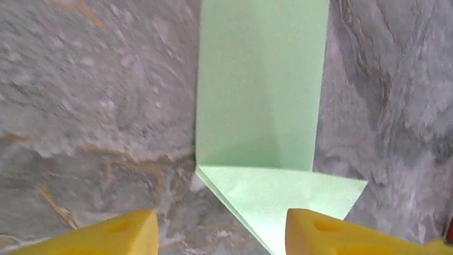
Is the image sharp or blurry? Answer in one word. Blurry
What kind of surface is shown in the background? It is a grey, stone-like surface with darker patches and brownish veins.
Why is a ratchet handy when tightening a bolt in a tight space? It lets you swing the handle back and forth without taking the socket off the bolt.
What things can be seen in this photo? A folded pale green sheet and two yellow gripper fingers are in view.
How much does the wrist need to advance for the fingertips to be even with the paper at (261, 77) in cm? Still 11.2 cm.
Does the paper at (261, 77) appear on the left or right relative to the tool tip? It's right for the paper at (261, 77).
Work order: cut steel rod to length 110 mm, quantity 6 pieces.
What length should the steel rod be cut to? 110 mm
